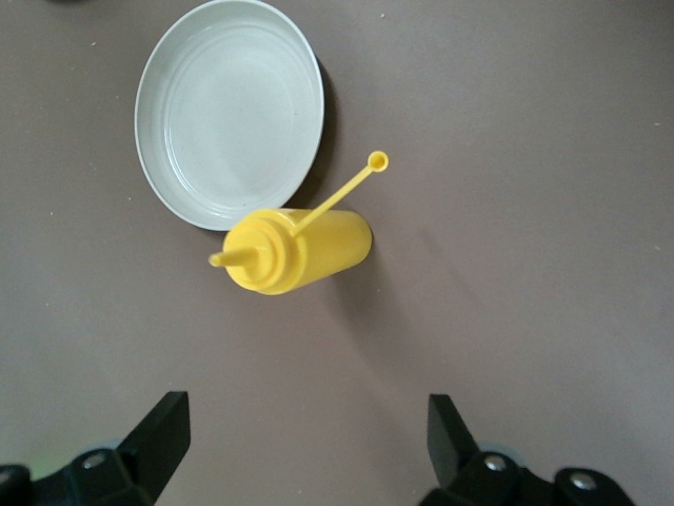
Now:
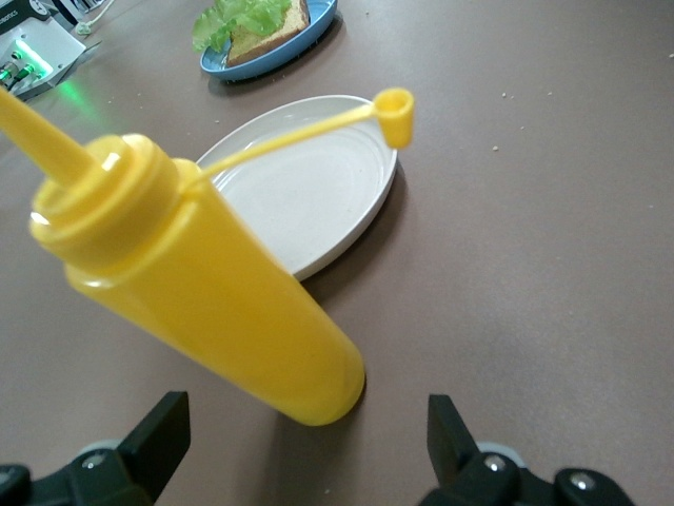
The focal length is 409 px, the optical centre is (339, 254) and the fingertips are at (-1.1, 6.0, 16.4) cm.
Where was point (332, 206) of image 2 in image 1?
[279, 118]
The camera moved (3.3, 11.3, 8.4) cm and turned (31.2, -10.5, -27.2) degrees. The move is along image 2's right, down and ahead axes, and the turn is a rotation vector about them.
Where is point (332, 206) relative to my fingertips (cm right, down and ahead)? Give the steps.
In image 1: (279, 118)
Lens distortion: small
Without the rotation = (279, 118) rotated by (-31.2, 10.5, 27.2) degrees = (368, 345)
Disparity in y = 345 - 206 = 139 px
Pixels from centre = 345 - 254 = 91 px
Depth = (focal length * move down - pixels from centre * move ahead) / disparity = (409 * 11.3 - 91 * 8.4) / 139 = (4621.7 - 764.4) / 139 = 3857.3 / 139 = 27.8 cm
Right of the camera = (x - centre x) * depth / focal length = (332 - 339) * 27.8 / 409 = -0.5 cm
Down from the camera = (y - centre y) * depth / focal length = (206 - 254) * 27.8 / 409 = -3.3 cm
From the fingertips = (right, down, depth) - fingertips = (-0.5, -3.3, 27.8) - (-1.1, 6.0, 16.4) = (0.6, -9.3, 11.4) cm
Would the fingertips close on that exact spot? no
